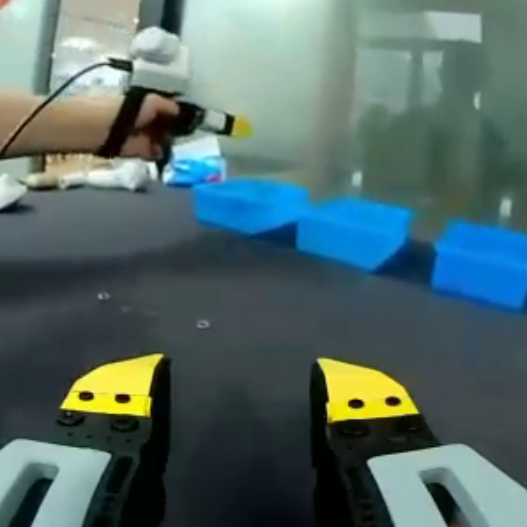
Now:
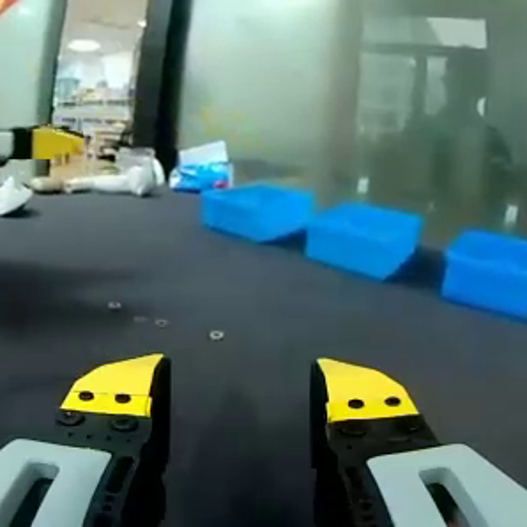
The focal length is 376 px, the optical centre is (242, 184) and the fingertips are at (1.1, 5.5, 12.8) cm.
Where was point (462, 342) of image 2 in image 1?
[452, 333]
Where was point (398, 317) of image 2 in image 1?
[390, 310]
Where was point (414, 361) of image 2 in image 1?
[408, 356]
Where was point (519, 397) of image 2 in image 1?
[509, 389]
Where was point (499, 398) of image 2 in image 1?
[489, 391]
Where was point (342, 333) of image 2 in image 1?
[334, 327]
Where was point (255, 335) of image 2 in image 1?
[244, 327]
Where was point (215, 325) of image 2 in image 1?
[204, 317]
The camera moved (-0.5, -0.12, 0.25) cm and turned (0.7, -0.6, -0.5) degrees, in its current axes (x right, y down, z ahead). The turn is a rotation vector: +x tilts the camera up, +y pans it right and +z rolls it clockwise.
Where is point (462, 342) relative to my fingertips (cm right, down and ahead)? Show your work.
Match in image 1: (452, 333)
Lens distortion: too large to triangulate
Depth by eye ≈ 25.6 cm
Right of the camera ≈ 18.4 cm
Down from the camera ≈ 13.2 cm
From the fingertips = (right, down, depth) - fingertips = (18.4, 13.2, 25.6) - (1.1, 5.5, 12.8) = (17.3, 7.7, 12.8) cm
Between the fingers? no
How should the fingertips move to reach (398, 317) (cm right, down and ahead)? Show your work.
Match in image 1: (390, 310)
Lens distortion: too large to triangulate
Depth by eye ≈ 30.7 cm
Right of the camera ≈ 14.2 cm
Down from the camera ≈ 12.1 cm
From the fingertips = (right, down, depth) - fingertips = (14.2, 12.1, 30.7) - (1.1, 5.5, 12.8) = (13.1, 6.6, 17.9) cm
Between the fingers? no
